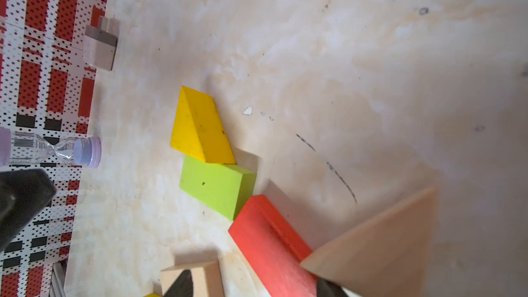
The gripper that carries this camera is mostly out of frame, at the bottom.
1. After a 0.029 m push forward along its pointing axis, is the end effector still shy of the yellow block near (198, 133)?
yes
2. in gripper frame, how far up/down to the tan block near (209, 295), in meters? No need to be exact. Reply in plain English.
Shift 0.06 m down.
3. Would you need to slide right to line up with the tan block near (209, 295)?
no
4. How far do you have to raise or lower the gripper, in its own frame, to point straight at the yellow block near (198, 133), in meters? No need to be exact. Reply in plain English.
Move the gripper 0.04 m up.
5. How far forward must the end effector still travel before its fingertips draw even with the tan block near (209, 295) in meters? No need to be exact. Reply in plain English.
About 0.03 m, forward only.
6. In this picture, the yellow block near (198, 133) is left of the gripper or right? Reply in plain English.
Left, judging by the image.
